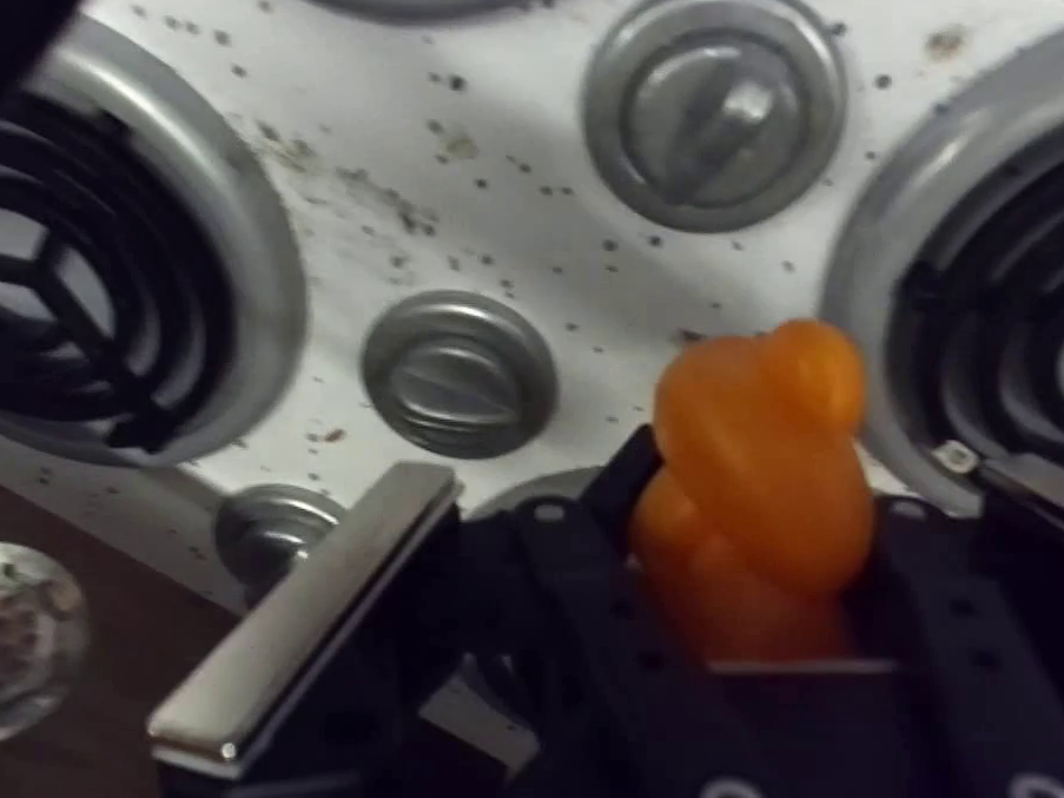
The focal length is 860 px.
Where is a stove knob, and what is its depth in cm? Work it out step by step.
Location: (714, 80)
Endpoints: (586, 103), (845, 103)
Apparent span = 845 − 586 = 259 px
True span ≈ 5.3 cm
Distance = focal length × true span ÷ apparent span = 860 × 5.3 ÷ 259 = 17.6 cm
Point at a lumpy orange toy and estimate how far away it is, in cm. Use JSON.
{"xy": [755, 507], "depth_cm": 11.7}
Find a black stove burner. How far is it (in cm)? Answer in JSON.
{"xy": [123, 369], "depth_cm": 23.4}
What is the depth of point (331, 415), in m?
0.251
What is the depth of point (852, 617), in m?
0.116
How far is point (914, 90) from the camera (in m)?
0.176
